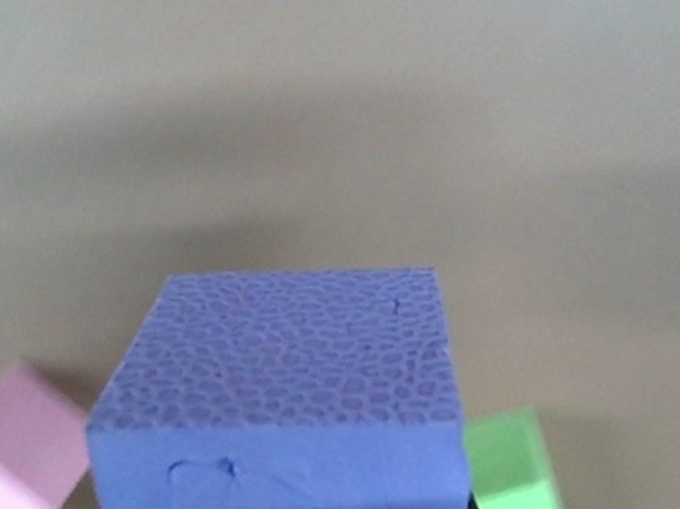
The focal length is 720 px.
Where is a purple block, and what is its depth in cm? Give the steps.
Position in the image: (281, 467)
Edge pixels: (96, 480), (467, 471)
Size in the image = √((467 − 96)² + (480 − 471)²) = 371 px
Actual size ≈ 5.5 cm
Distance from the camera = focal length × actual size ÷ size in the image = 720 × 5.5 ÷ 371 = 10.7 cm
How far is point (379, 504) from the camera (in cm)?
10.7
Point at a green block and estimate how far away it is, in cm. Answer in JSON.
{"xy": [515, 493], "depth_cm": 28.5}
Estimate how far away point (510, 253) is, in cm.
31.5
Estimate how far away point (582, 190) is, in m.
0.305
